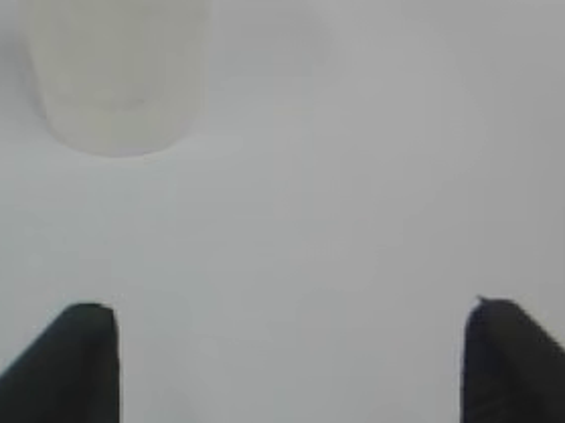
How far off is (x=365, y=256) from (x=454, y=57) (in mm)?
119

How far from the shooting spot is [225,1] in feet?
1.333

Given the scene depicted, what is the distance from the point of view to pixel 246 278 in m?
0.292

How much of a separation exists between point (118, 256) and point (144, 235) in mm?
11

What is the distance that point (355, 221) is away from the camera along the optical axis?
31.3 cm

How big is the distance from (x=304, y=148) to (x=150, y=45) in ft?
0.232

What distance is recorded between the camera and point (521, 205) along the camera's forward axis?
0.324 meters

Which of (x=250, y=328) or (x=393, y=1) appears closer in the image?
(x=250, y=328)

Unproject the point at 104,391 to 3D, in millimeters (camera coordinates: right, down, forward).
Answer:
(-20, 20, 112)

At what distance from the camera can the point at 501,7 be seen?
41.8 centimetres

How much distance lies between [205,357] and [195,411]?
18 mm

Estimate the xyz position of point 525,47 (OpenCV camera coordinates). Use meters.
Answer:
(0.097, -0.066, 0.395)

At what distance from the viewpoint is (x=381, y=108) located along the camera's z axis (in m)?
0.358

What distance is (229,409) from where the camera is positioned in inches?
10.17

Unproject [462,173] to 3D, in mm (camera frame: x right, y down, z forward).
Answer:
(60, -13, 334)

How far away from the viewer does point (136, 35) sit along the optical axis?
0.947 ft

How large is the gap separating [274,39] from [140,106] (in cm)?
9.2

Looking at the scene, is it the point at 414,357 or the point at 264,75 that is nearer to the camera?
the point at 414,357

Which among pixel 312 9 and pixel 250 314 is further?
pixel 312 9

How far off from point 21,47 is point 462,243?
0.181m

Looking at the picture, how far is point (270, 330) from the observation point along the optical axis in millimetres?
278
